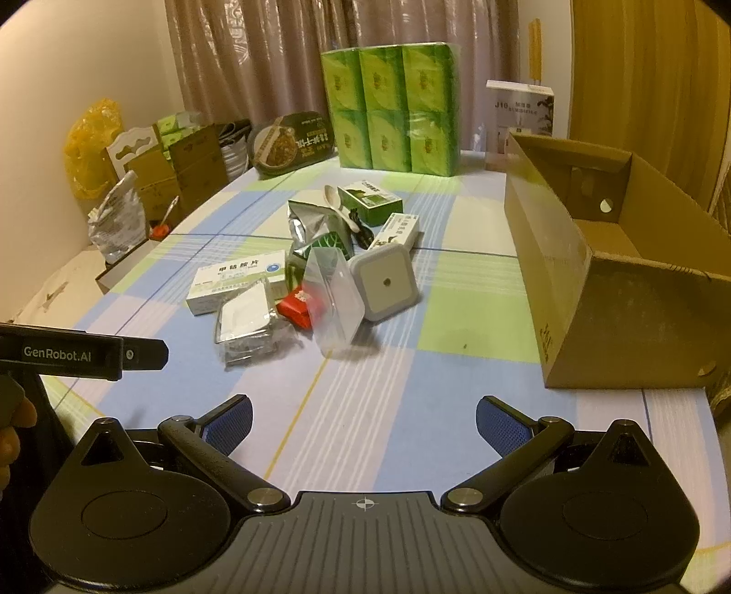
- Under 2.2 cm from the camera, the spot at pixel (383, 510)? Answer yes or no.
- no
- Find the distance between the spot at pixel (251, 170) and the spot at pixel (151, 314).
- roughly 51 cm
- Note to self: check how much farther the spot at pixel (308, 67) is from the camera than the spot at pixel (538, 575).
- roughly 126 cm
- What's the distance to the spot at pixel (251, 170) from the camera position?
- roughly 76 cm
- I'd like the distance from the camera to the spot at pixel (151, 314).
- roughly 39 cm
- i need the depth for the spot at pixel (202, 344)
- roughly 34 cm
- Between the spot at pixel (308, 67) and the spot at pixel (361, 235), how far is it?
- roughly 139 cm
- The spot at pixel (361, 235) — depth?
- roughly 45 cm
